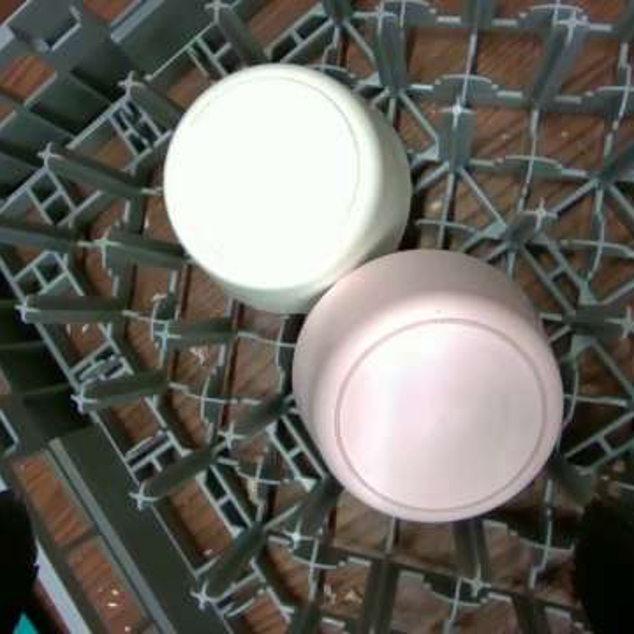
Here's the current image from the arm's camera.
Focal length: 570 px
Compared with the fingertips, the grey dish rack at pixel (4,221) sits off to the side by sixteen centimetres to the left.
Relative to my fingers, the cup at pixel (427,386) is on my right.
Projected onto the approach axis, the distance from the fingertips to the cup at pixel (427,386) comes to eleven centimetres.
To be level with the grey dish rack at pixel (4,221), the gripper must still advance twenty-two centimetres.
